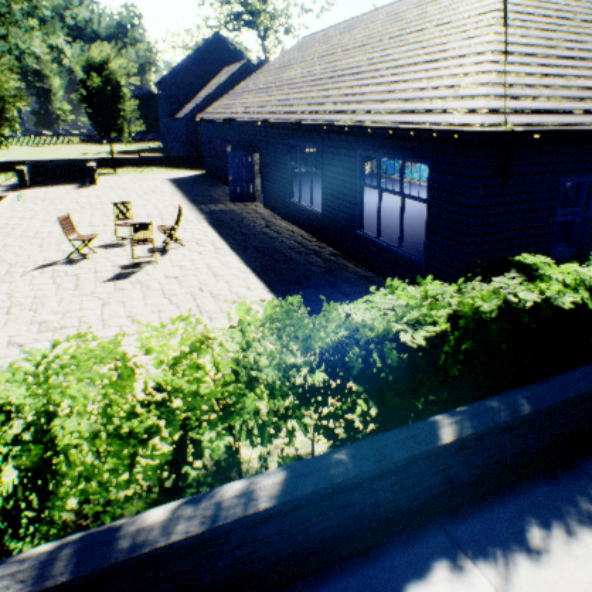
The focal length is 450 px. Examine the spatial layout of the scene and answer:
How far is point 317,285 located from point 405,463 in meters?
6.29

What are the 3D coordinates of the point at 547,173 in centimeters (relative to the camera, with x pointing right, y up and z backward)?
(457, 223, -770)

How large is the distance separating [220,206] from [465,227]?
13.2m

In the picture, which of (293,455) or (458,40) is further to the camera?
(458,40)

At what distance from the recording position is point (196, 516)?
3.64m

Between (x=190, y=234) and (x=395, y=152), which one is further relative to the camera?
(x=190, y=234)

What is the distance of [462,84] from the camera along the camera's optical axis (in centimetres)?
788

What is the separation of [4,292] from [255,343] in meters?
8.59

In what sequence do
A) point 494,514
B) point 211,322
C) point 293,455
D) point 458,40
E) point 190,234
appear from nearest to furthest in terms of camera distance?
point 494,514, point 293,455, point 211,322, point 458,40, point 190,234

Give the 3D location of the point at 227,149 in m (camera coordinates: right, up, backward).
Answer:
(-3.48, 7.65, -23.05)

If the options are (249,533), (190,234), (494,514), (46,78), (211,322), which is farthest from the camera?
(46,78)

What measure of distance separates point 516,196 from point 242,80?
3246 centimetres

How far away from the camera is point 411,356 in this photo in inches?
183

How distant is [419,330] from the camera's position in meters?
4.41

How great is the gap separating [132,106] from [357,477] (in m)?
30.7

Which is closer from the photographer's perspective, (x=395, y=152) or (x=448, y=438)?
(x=448, y=438)

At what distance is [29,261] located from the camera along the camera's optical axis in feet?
40.5

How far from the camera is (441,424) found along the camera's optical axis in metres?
4.41

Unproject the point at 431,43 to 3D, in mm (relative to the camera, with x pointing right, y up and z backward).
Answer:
(3373, 6297, -10429)

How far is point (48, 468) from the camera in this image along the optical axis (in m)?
3.72

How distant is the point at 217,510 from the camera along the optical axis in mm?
3677

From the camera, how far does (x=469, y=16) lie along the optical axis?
32.8 feet

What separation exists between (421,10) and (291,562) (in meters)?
14.7
